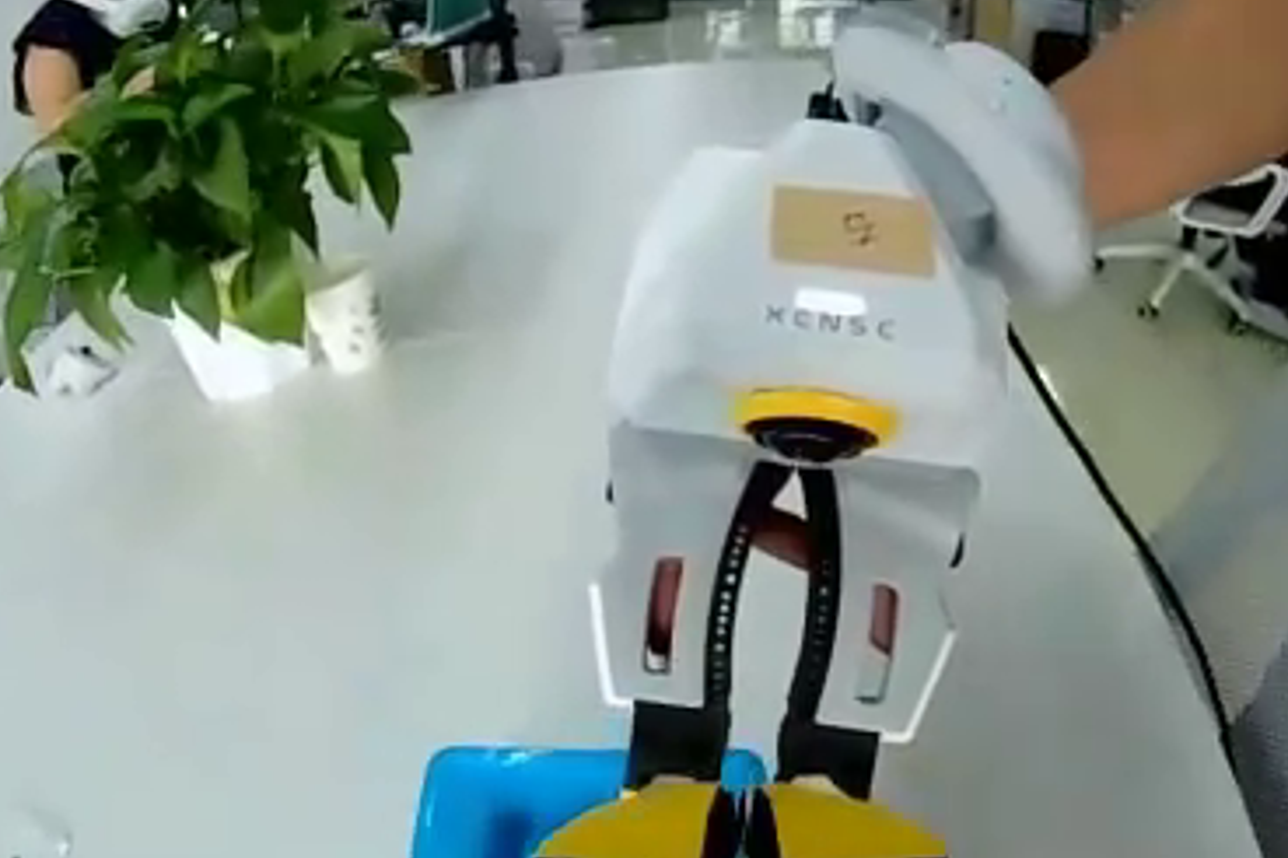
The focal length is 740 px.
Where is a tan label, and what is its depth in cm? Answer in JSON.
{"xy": [817, 229], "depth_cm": 10.8}
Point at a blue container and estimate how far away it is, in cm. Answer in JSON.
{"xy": [491, 800], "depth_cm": 25.2}
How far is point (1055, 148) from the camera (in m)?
0.111
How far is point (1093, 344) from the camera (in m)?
1.845
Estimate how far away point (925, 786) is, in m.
0.274
